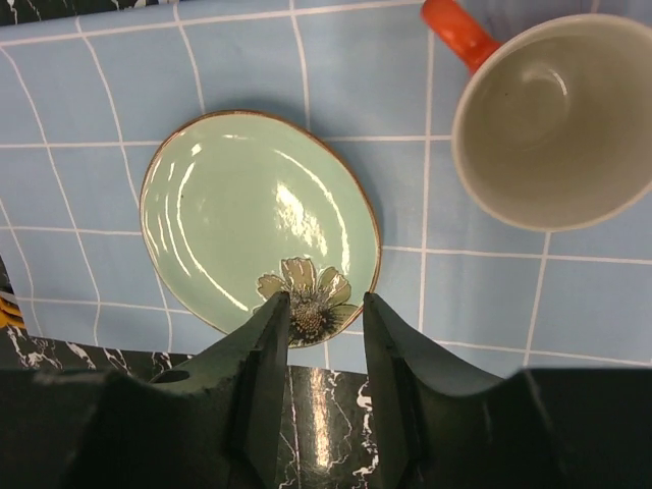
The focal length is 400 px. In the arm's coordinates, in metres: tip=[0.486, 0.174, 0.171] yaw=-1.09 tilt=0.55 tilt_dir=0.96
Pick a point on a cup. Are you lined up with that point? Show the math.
Cup: at (553, 119)
Spot straight below the gripper: (386, 197)
Gap right in the image ≈ 0.097 m
Gap up in the image ≈ 0.056 m
Image right, in the arm's axes = (cos(yaw), sin(yaw)) = (cos(-1.09), sin(-1.09)) = (0.462, -0.887)
Image up, in the arm's axes = (-sin(yaw), cos(yaw)) = (0.887, 0.462)
Move = gap right * image right + gap up * image up = 0.097 * (0.462, -0.887) + 0.056 * (0.887, 0.462) = (0.094, -0.060) m
Goal = tip + move = (0.486, 0.174) + (0.094, -0.060) = (0.580, 0.114) m
Length of the move = sqrt(0.094^2 + (-0.060)^2) = 0.112 m
Lined up (within 0.02 m)? 0.112 >= 0.02, so no
